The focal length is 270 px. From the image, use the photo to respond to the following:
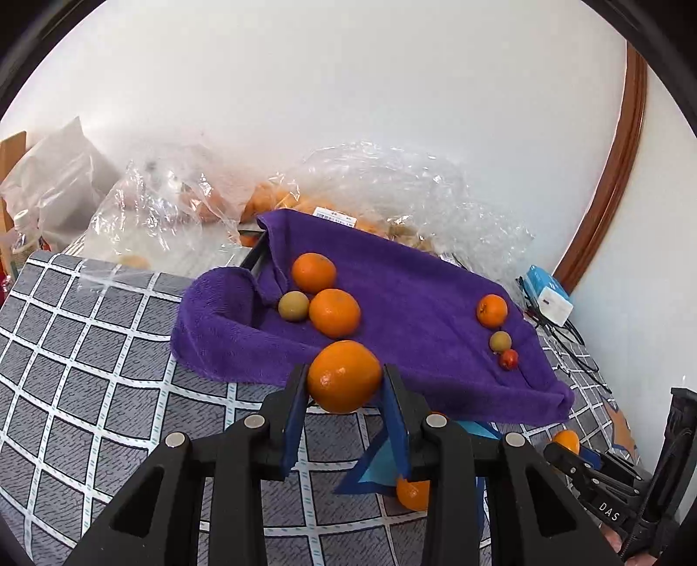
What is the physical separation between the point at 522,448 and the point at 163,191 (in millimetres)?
333

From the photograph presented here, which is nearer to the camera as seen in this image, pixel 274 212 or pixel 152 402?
pixel 152 402

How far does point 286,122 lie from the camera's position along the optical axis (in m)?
0.340

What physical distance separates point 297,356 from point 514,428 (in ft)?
0.680

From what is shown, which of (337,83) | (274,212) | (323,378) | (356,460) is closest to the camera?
(323,378)

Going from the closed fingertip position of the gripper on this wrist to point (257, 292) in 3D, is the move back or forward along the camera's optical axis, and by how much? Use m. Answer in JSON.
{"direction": "forward", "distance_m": 0.060}

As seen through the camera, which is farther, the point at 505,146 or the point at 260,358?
the point at 505,146

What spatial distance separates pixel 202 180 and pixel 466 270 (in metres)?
0.351

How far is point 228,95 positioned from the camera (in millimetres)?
295

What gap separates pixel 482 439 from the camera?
68mm

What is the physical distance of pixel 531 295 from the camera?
0.472 metres

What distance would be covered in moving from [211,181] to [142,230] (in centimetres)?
9.8

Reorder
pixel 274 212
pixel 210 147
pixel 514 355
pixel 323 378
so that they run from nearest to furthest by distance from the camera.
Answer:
pixel 323 378
pixel 514 355
pixel 274 212
pixel 210 147

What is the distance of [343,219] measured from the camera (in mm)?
336

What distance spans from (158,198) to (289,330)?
0.199m

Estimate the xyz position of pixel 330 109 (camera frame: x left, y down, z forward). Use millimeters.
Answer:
(21, -295, 334)

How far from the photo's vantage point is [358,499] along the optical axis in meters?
0.120

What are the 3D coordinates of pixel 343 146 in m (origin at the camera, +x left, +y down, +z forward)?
(0.001, -0.210, 0.321)

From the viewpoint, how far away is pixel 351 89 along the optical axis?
0.315 meters

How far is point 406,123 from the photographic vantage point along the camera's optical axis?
0.355 m

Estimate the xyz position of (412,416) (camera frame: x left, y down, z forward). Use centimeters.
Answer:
(-2.2, 3.7, 8.0)

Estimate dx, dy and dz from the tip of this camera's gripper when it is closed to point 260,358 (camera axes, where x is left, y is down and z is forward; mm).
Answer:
(48, -2, 17)

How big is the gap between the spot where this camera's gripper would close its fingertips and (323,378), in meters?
0.029

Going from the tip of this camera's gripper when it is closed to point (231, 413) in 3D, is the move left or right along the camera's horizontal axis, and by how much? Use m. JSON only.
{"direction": "left", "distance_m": 0.066}

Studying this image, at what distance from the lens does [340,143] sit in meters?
0.370

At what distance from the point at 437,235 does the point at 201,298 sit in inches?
13.20
